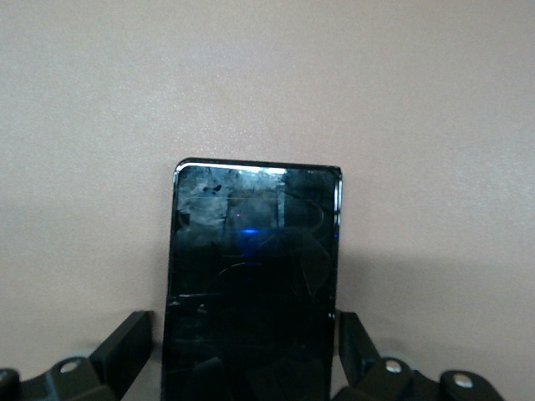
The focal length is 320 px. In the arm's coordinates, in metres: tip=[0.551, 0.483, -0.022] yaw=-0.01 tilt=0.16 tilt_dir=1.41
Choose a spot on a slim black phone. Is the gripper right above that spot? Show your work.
Slim black phone: pixel (252, 279)
Going straight down, the gripper lands at: (248, 319)
Gap right in the image ~ 0.003 m
Gap up in the image ~ 0.026 m
Image right, in the arm's axes = (cos(yaw), sin(yaw)) = (cos(-0.01), sin(-0.01)) = (1.000, -0.010)
Image up, in the arm's axes = (-sin(yaw), cos(yaw)) = (0.010, 1.000)
Move = gap right * image right + gap up * image up = 0.003 * (1.000, -0.010) + 0.026 * (0.010, 1.000) = (0.003, 0.026) m
Target = tip + move = (0.551, 0.483) + (0.003, 0.026) = (0.554, 0.509) m
Length of the move = sqrt(0.003**2 + 0.026**2) = 0.026 m
Lined up (within 0.02 m)? 0.026 >= 0.02, so no
